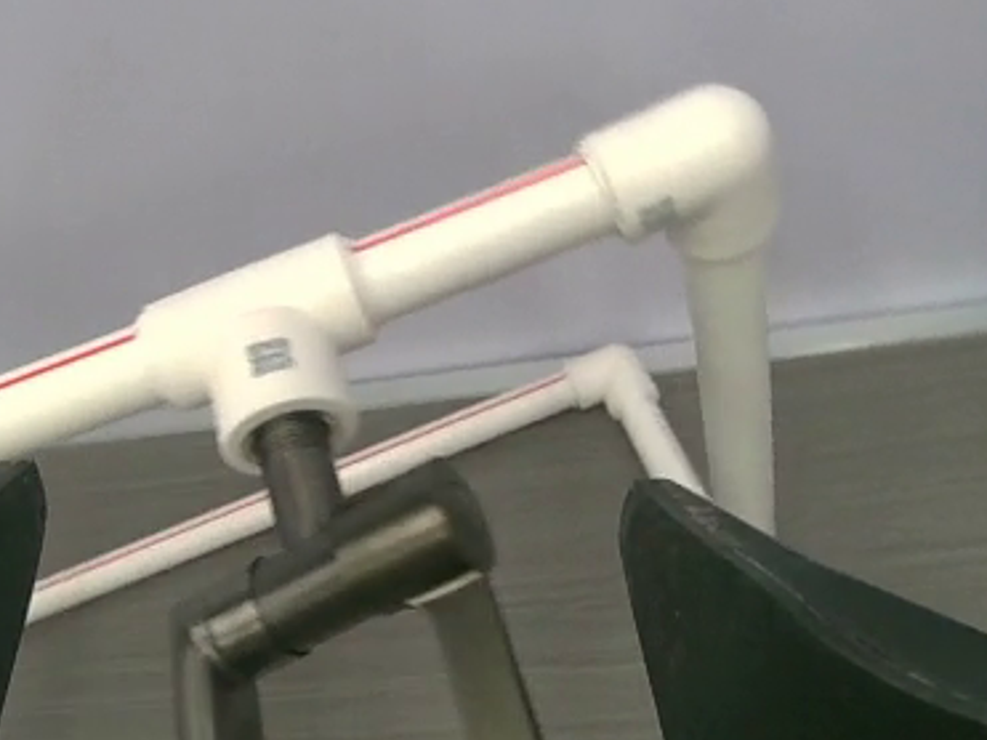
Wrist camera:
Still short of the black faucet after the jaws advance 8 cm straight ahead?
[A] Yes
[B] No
[B] No
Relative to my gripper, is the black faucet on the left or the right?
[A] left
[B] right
[B] right
